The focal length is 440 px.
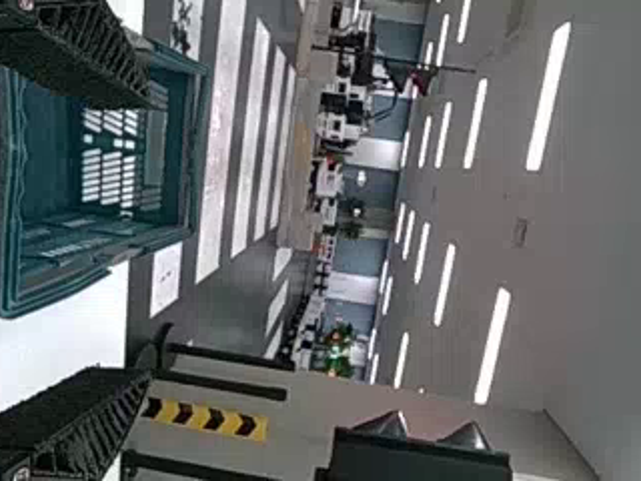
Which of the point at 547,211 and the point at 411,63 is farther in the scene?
the point at 411,63

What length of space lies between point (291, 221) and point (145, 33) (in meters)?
5.183

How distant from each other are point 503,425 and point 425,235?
19.939ft

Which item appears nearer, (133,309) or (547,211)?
(133,309)

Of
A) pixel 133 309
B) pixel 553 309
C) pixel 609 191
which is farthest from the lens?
pixel 553 309

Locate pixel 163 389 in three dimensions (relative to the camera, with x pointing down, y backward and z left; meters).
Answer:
(0.921, -2.656, 0.969)

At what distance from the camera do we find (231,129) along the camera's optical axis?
11.890ft

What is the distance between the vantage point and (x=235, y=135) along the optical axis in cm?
373.7

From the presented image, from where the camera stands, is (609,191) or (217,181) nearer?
(609,191)

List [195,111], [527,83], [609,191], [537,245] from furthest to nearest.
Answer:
[527,83], [537,245], [609,191], [195,111]

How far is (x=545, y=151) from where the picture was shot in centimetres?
381.8

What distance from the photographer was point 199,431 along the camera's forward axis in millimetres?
2523

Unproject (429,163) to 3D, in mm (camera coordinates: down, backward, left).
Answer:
(-1693, -9534, -2384)

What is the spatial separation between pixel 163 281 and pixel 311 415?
4.093 ft

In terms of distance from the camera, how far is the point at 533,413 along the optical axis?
10.070 ft

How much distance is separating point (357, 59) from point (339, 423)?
8425 millimetres

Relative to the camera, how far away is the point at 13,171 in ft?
0.760

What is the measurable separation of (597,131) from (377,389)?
239.0cm

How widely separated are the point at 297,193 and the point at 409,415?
4.980 meters

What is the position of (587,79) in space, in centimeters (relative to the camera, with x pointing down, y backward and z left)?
(-122.5, -328.5, -202.5)

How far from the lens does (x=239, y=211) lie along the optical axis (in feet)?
14.049

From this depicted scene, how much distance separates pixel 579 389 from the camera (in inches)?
108.79

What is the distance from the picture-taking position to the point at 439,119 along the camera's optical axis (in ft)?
29.631
